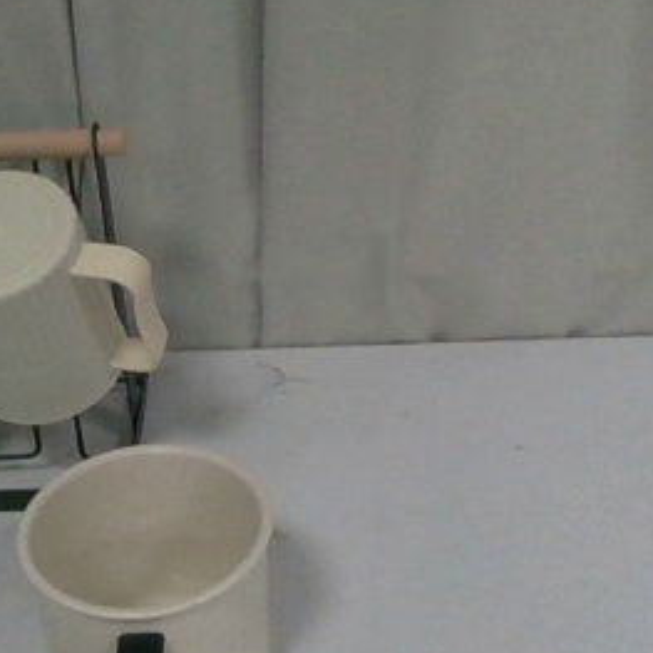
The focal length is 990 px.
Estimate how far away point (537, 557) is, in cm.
47.2
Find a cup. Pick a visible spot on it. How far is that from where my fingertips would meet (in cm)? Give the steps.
Where the fingertips would meet: at (344, 559), depth: about 10.0 cm
Cup: at (142, 547), depth: about 44.0 cm
Ahead = object depth - fingertip depth = 44.0 - 10.0 = 34.0 cm
Right of the fingertips: about -6.3 cm
Down from the fingertips: about 7.1 cm
Straight-line distance = sqrt(ahead^2 + right^2 + down^2) = sqrt(34.0^2 + (-6.3)^2 + 7.1^2) = 35.3 cm
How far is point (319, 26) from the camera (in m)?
0.499
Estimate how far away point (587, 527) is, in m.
0.488
